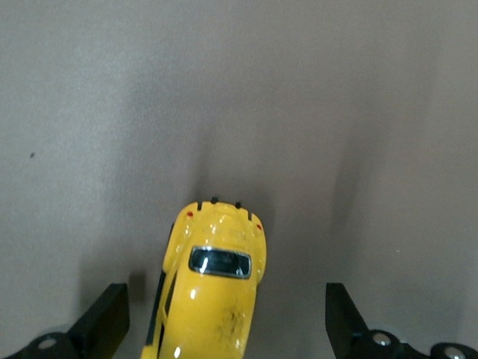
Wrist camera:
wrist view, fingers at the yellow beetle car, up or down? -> up
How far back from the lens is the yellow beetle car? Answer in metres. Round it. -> 0.13 metres
